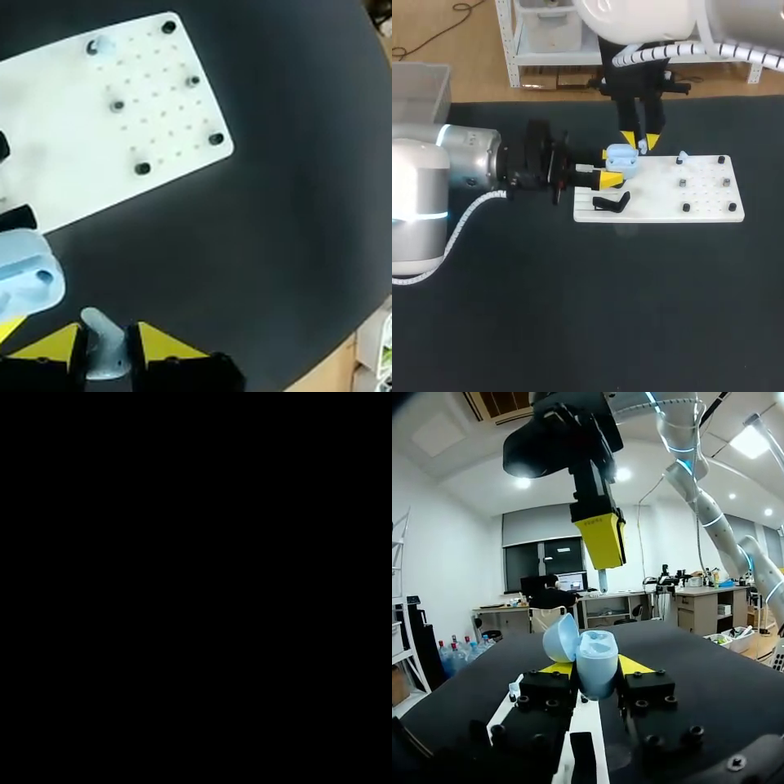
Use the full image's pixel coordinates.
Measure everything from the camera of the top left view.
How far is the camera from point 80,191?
277mm

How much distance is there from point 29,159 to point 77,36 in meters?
0.124

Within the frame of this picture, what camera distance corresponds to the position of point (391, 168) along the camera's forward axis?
0.477 meters

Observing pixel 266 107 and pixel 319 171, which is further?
pixel 319 171

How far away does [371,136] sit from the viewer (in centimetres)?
45.3

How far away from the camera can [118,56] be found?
0.288m

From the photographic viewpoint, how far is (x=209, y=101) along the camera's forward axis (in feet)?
1.073

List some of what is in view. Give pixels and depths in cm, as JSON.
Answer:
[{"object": "pale blue earbud case", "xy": [10, 282], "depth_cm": 12.4}]

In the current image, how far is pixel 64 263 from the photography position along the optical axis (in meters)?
0.278

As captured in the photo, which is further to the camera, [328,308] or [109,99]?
[328,308]

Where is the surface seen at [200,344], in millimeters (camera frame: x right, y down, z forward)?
(10, 159, 339)

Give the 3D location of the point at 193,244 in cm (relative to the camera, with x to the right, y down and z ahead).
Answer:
(-0.2, 4.8, 33.1)

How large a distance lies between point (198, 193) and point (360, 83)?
1.054 ft

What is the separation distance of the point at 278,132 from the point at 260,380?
11.79 inches

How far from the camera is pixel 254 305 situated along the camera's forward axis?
1.199 feet

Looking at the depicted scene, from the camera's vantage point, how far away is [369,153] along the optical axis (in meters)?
0.448

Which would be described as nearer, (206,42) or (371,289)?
(206,42)

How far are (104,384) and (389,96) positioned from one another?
580 millimetres
